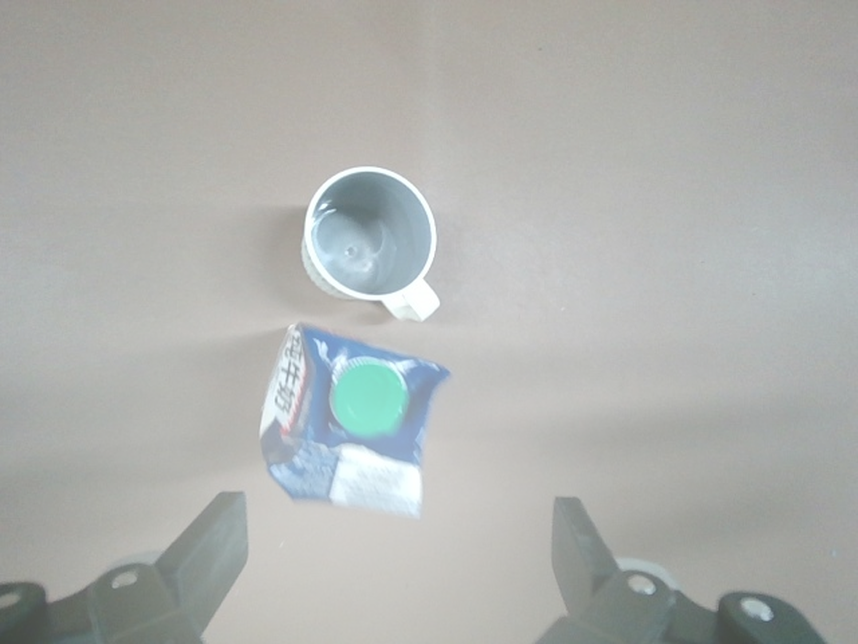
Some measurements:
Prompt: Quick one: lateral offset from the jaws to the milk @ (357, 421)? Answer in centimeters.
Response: Left: 2.0 cm.

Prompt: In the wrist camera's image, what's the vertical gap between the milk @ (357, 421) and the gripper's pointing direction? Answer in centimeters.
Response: Up: 2.1 cm.

